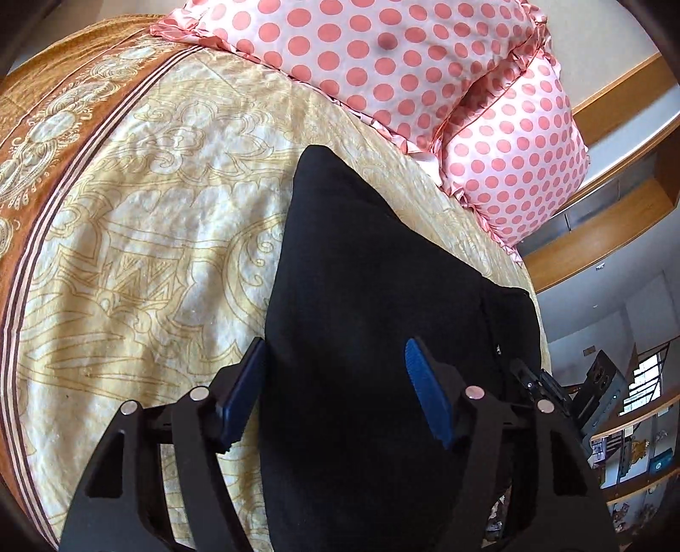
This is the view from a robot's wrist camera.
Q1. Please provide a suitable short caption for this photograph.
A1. A gripper reaches towards dark cloth on a patterned bed.

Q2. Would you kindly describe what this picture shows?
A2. A two-fingered gripper with blue pads is positioned over a black piece of fabric on a yellow and orange patterned bed cover, with pink polka-dot pillows nearby.

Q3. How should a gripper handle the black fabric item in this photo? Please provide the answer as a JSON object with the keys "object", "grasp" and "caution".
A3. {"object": "black fabric item", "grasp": "Pinch a fold or an edge of the cloth gently and lift it slowly.", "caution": "Avoid catching the cover beneath it."}

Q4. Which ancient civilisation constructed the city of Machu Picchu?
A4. Machu Picchu was constructed by the Inca civilisation.

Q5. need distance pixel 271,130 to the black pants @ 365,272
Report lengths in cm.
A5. 15.1 centimeters

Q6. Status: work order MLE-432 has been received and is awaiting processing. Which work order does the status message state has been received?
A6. The work order received is MLE-432.

